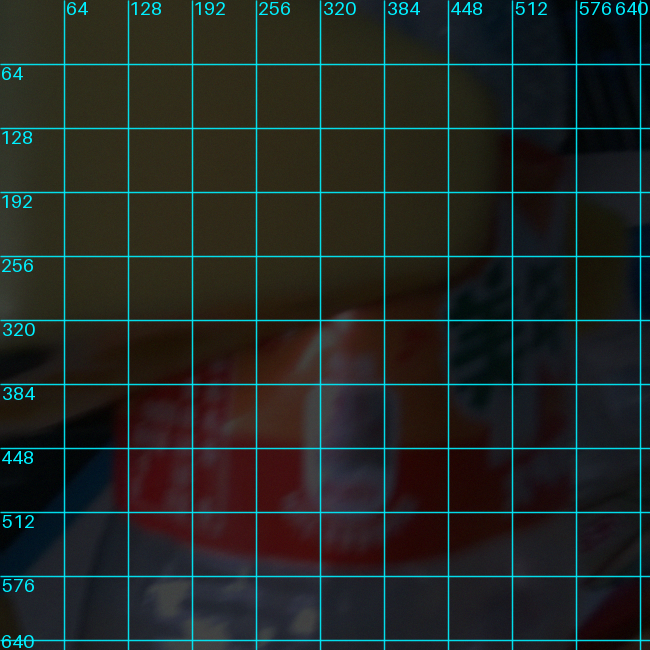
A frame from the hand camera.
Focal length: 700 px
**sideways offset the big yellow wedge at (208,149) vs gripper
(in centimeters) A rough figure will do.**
1 centimeter to the left.

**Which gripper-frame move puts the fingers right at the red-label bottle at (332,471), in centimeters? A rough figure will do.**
0 centimeters to the left, 4 centimeters up and 1 centimeter back.

